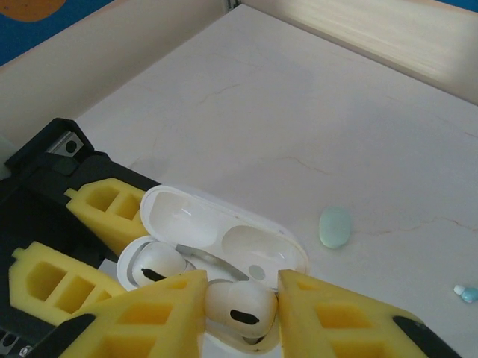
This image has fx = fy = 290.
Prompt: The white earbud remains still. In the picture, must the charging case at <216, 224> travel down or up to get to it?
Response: down

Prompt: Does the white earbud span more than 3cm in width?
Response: Nope

